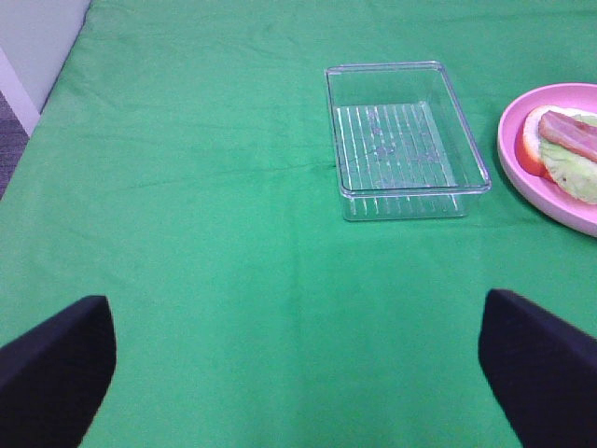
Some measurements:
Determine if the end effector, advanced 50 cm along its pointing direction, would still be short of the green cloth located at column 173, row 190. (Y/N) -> N
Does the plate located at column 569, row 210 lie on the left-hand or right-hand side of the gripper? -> right
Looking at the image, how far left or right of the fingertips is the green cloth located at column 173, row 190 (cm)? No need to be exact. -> left 12 cm
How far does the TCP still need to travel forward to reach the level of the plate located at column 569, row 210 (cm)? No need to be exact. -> 28 cm
